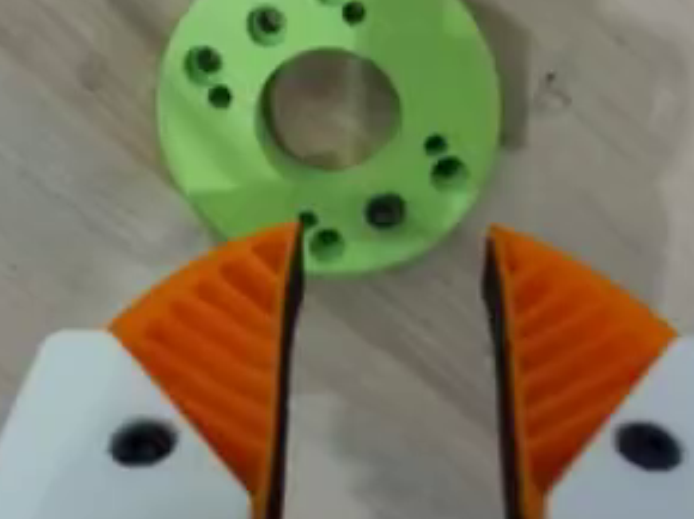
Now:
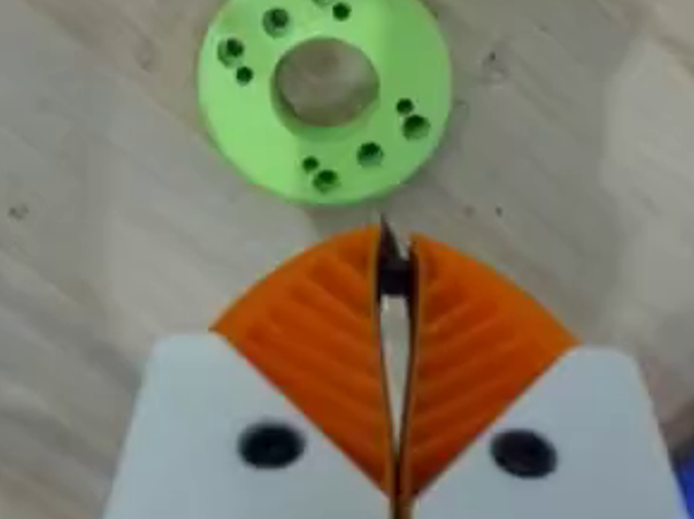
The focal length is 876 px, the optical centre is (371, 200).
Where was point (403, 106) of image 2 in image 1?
[433, 144]
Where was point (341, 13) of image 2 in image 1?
[352, 15]
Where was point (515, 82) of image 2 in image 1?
[581, 113]
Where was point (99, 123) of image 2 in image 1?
[30, 162]
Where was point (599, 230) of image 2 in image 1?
[686, 309]
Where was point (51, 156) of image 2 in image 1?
out of view
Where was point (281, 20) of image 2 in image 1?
[273, 23]
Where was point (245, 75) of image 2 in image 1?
[221, 97]
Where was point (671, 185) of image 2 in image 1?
out of view
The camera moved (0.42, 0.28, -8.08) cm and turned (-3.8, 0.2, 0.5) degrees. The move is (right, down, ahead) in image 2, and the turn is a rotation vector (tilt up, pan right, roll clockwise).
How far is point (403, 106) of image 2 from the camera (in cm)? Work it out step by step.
In image 1: (433, 144)
Lens distortion: small
Corrected for the turn = (433, 144) rotated by (3.8, -0.2, -0.5) degrees = (430, 85)
Shift in x = 430 - 403 = 27 px
Pixels from centre = 430 - 371 = 59 px
Depth = (focal length * move right - pixels from centre * move ahead) / shift = (876 * 0.42 - 59 * (-8.08)) / 27 = (367.92 - (-476.72)) / 27 = 844.64 / 27 = 31.3 cm
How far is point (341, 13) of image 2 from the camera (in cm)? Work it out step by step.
In image 1: (352, 15)
Lens distortion: small
Corrected for the turn = (352, 15) rotated by (3.8, -0.2, -0.5) degrees = (347, -46)
Shift in y = -46 - 13 = -59 px
Pixels from centre = -46 - 200 = -246 px
Depth = (focal length * move down - pixels from centre * move ahead) / shift = (876 * 0.28 - (-246) * (-8.08)) / (-59) = (245.28 - 1987.68) / (-59) = -1742.4 / (-59) = 29.5 cm
